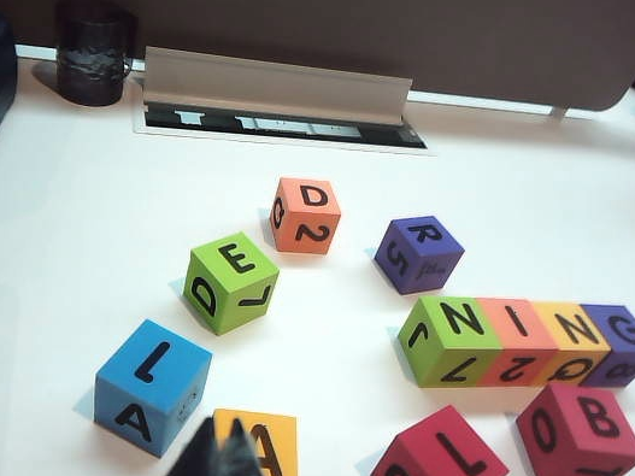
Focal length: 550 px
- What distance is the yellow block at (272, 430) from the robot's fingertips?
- 23.6 cm
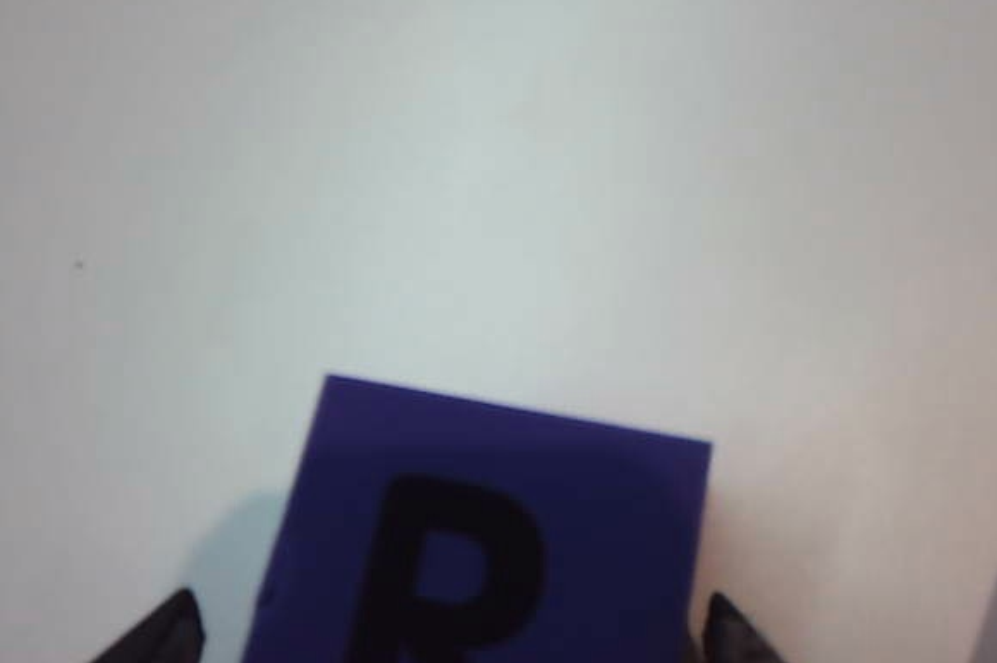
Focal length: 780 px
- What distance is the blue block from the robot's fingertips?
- 1.1 cm
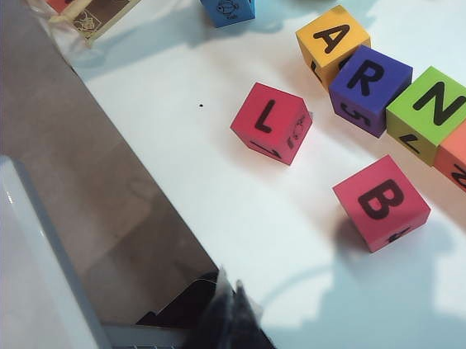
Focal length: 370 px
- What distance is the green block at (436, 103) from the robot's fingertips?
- 25.2 cm
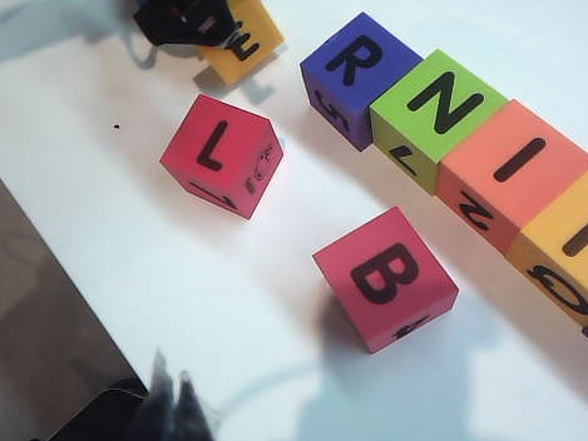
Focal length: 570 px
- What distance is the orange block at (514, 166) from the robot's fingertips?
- 24.5 cm
